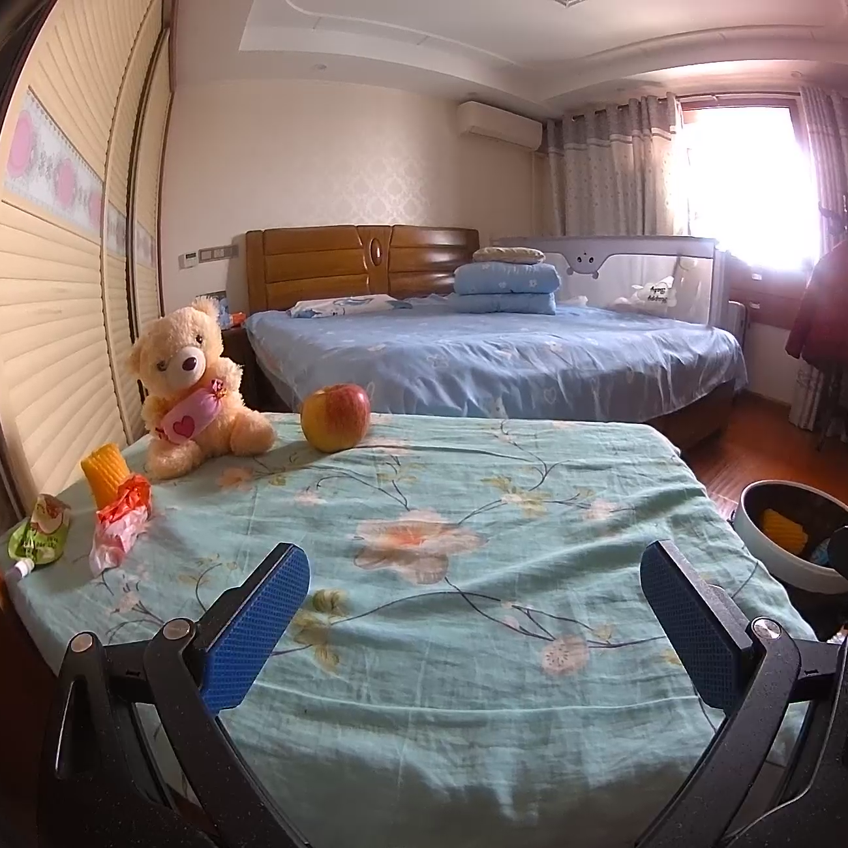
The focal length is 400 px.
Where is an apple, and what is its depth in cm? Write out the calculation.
Position in the image: (335, 417)
Opposite edges: (329, 386), (343, 450)
Apparent size = √((343 - 329)² + (450 - 386)²) = 66 px
Real size ≈ 8.0 cm
Distance = focal length · real size / apparent size = 400 · 8.0 / 66 = 48.5 cm
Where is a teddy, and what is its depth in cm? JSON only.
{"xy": [187, 385], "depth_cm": 39.5}
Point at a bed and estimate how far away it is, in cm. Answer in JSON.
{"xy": [491, 652], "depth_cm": 21.6}
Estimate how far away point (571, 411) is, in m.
0.864
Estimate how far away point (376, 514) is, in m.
0.363
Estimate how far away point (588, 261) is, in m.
2.257
